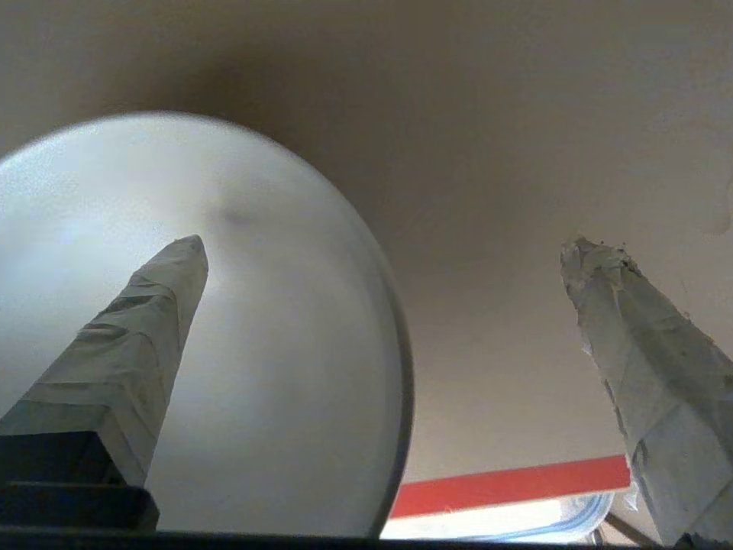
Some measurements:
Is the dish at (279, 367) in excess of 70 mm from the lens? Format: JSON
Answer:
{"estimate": true}
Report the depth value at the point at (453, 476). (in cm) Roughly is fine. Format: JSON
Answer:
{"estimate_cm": 15}
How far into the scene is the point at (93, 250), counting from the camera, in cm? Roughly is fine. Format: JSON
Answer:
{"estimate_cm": 14}
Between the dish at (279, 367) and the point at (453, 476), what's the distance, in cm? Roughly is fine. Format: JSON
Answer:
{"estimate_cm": 6}
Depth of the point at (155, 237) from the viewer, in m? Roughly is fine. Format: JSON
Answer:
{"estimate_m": 0.14}
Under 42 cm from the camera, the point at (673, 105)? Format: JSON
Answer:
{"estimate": true}
